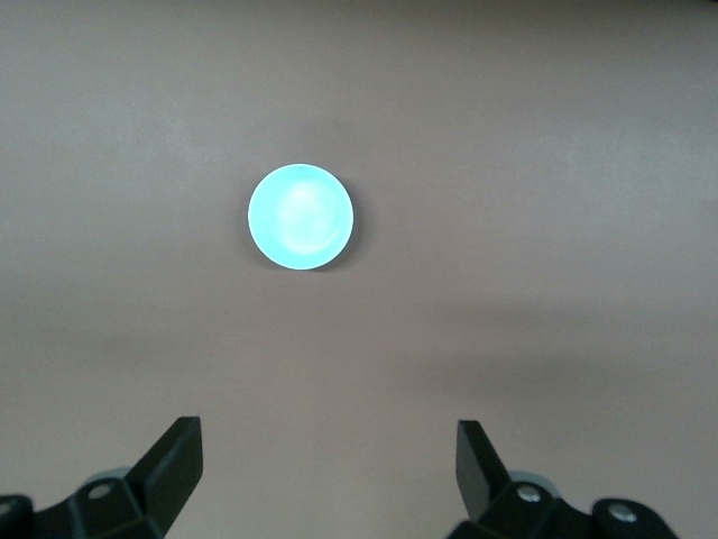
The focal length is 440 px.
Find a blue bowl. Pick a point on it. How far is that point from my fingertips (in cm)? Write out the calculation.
Where the fingertips would meet: at (333, 429), depth ≈ 16.4 cm
Blue bowl: at (301, 217), depth ≈ 53.1 cm
Ahead = object depth - fingertip depth = 53.1 - 16.4 = 36.7 cm
Right of the fingertips ≈ -6.3 cm
Down from the fingertips ≈ -12.6 cm
Distance = √(ahead² + right² + down²) = √(36.7² + (-6.3)² + (-12.6)²) = 39.3 cm
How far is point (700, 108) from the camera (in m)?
0.523
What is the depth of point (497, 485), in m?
0.113
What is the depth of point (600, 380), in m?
0.568
